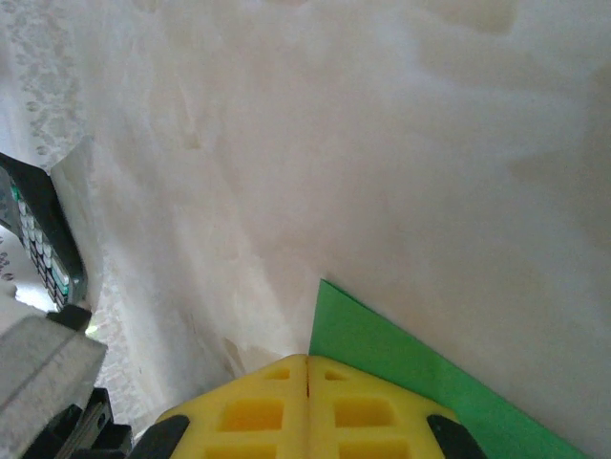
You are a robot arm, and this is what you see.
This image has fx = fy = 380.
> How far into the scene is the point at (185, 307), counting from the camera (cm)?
About 15.2 centimetres from the camera.
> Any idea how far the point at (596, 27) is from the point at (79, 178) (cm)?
It comes to 26.5 centimetres.
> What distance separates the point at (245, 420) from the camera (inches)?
Roughly 2.8 inches from the viewpoint.
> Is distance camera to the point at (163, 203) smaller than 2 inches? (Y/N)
N
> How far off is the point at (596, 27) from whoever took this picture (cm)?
Looks like 4.1 centimetres.
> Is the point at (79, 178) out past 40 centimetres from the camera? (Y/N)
N
